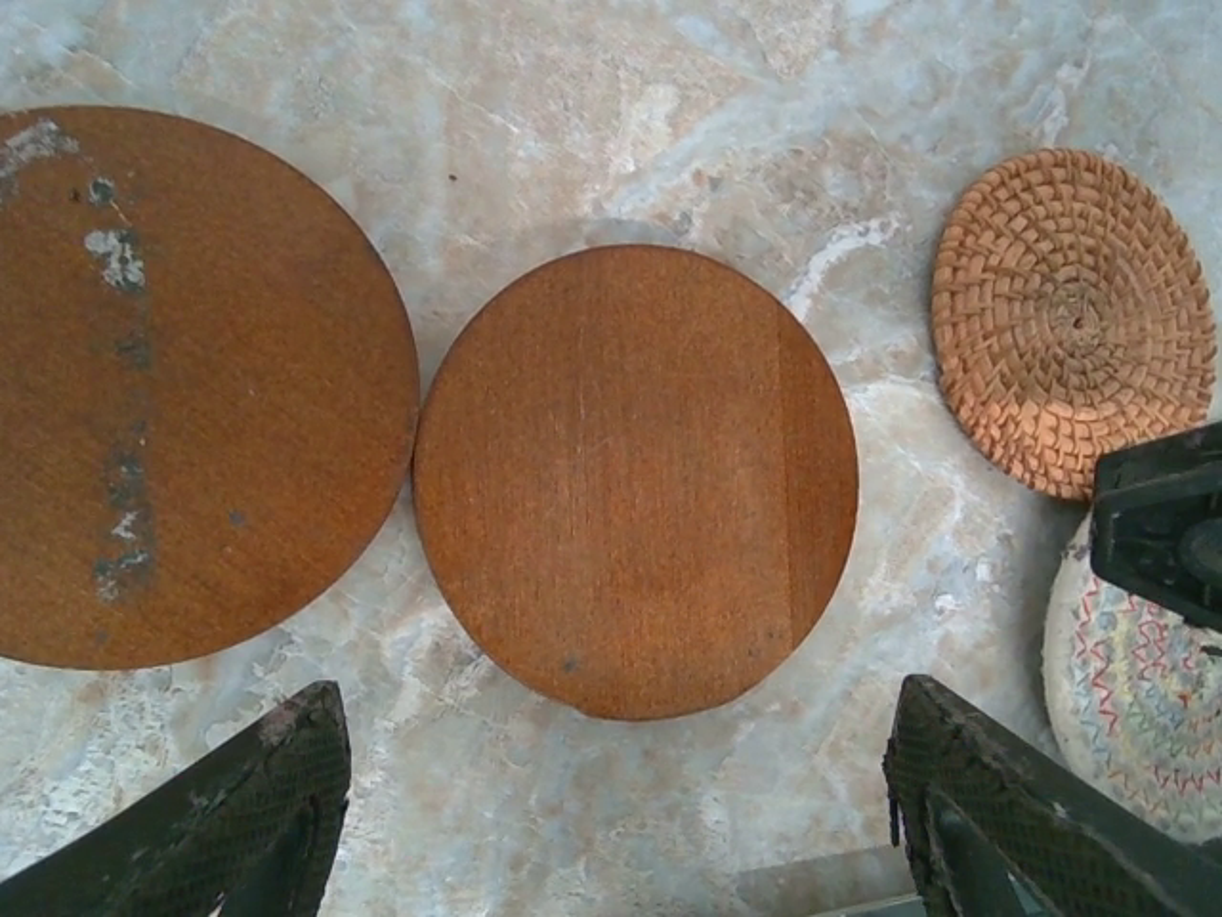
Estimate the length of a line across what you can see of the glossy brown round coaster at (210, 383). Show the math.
True size: about 10.5 cm
Edges: (209, 128), (209, 652)
Apparent size = 652 - 128 = 524 px
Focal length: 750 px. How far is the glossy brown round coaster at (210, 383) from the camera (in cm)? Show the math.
Depth = focal length * true size / apparent size = 750 * 10.5 / 524 = 15.0 cm
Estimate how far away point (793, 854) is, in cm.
19.1
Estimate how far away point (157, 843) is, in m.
0.060
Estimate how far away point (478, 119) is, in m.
0.178
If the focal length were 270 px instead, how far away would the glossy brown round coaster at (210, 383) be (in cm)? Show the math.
Depth = focal length * true size / apparent size = 270 * 10.5 / 524 = 5.4 cm
